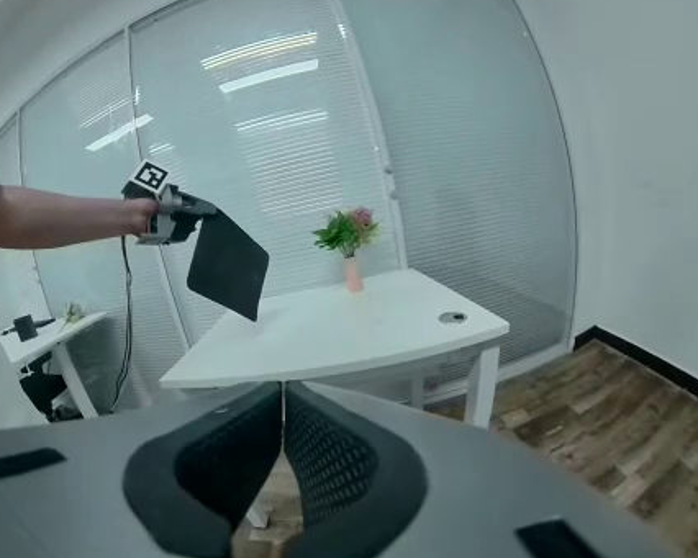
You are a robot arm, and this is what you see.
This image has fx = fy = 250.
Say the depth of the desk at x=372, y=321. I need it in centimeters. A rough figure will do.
71 centimetres
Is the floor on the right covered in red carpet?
No, it looks like wood.
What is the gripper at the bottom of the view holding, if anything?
Nothing; its jaws look empty.
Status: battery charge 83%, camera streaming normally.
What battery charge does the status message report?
The battery charge is 83%.
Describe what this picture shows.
An office space with glass partitions and closed blinds, where a person's arm with a handheld gripper device holds a dark, flat sheet near a white desk with a vase of flowers on it.
